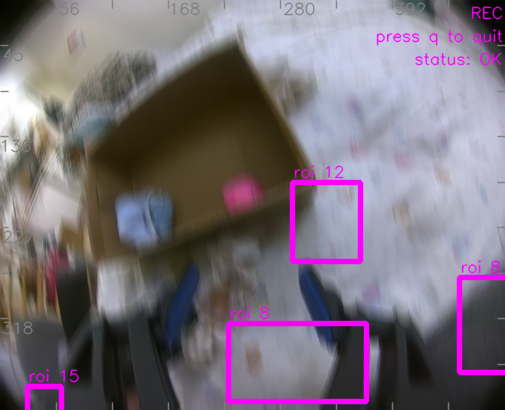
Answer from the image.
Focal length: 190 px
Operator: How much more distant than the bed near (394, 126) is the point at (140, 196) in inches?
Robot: 5
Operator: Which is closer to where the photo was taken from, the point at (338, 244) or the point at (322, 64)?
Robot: point at (338, 244)
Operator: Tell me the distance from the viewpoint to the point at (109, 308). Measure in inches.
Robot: 11
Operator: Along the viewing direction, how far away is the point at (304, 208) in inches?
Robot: 8
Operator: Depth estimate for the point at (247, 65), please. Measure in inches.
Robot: 7
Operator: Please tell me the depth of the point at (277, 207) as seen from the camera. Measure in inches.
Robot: 7
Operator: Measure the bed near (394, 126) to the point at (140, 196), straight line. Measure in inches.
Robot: 16
